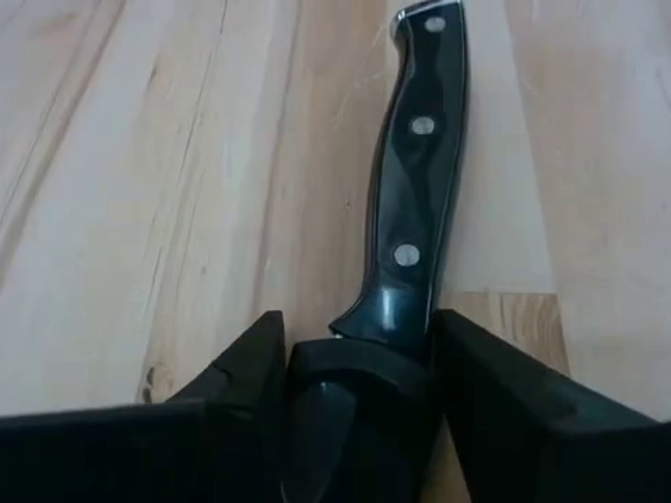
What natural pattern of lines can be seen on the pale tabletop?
Grain
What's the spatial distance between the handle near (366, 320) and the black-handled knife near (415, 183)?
3.3 cm
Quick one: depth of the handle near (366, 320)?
9.1 cm
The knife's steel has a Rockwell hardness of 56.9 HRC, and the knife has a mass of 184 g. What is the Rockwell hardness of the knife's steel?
The knife's steel has a Rockwell hardness of 56.9 HRC.
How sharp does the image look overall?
Slightly soft
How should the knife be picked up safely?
Hold it firmly by the handle and keep clear of the blade.
